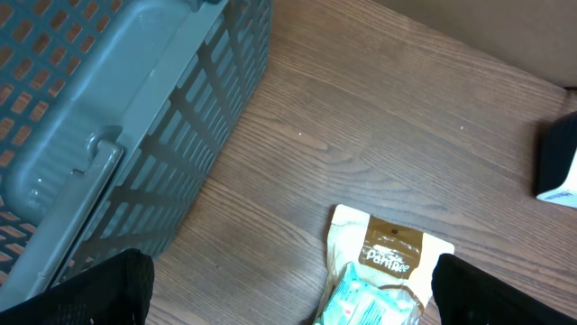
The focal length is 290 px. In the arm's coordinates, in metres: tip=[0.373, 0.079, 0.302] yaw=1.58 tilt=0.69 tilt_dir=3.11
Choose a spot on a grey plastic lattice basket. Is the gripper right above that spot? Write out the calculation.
Grey plastic lattice basket: at (131, 76)
Going straight down, the gripper lands at: (280, 240)
Error right in the image ~ -0.220 m
Error up in the image ~ 0.227 m
Image right, in the arm's axes = (cos(yaw), sin(yaw)) = (cos(1.58), sin(1.58)) = (-0.009, 1.000)
Image up, in the arm's axes = (-sin(yaw), cos(yaw)) = (-1.000, -0.009)
Move = error right * image right + error up * image up = -0.220 * (-0.009, 1.000) + 0.227 * (-1.000, -0.009) = (-0.225, -0.222) m
Target = tip + move = (0.373, 0.079) + (-0.225, -0.222) = (0.148, -0.143) m
Distance to move = sqrt((-0.225)**2 + (-0.222)**2) = 0.316 m
Lined up (within 0.02 m)? 0.316 >= 0.02, so no
